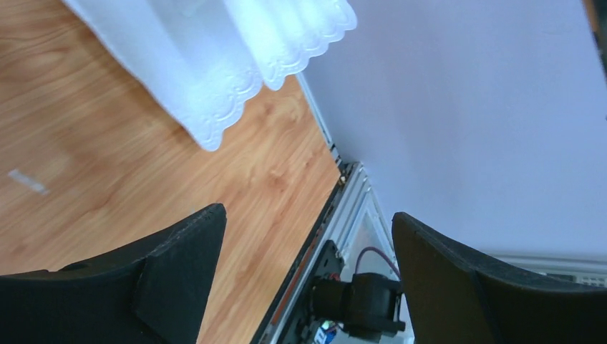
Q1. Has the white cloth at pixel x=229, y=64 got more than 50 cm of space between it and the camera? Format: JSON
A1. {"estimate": false}

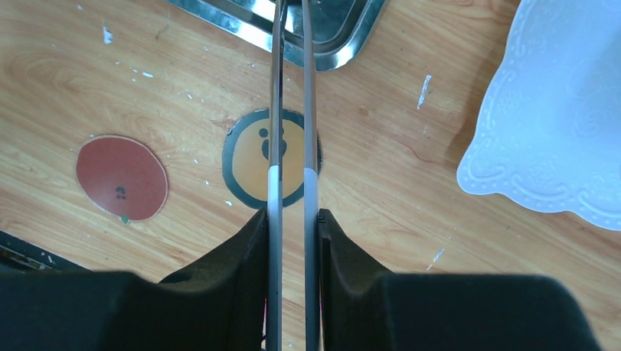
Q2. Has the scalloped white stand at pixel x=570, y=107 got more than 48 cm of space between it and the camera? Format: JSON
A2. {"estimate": false}

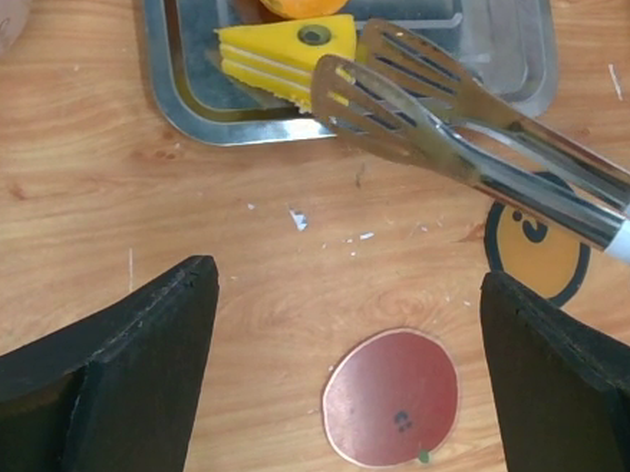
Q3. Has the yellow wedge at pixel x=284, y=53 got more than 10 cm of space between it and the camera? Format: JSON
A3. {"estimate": true}

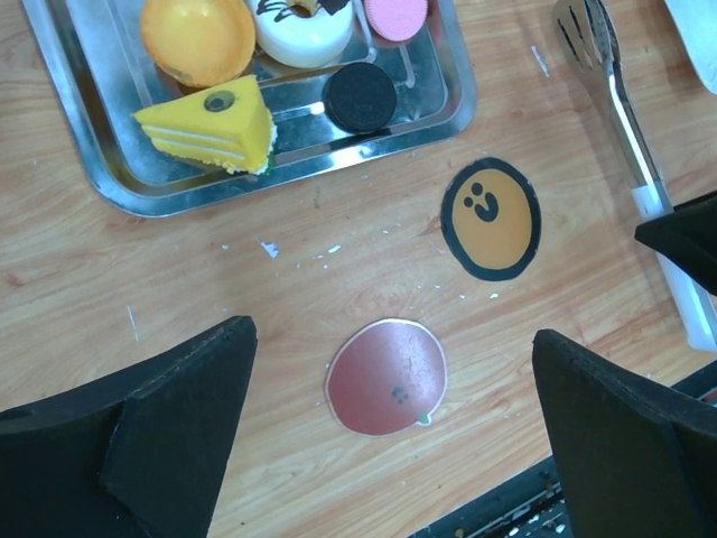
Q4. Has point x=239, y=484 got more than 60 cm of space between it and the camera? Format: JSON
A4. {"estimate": false}

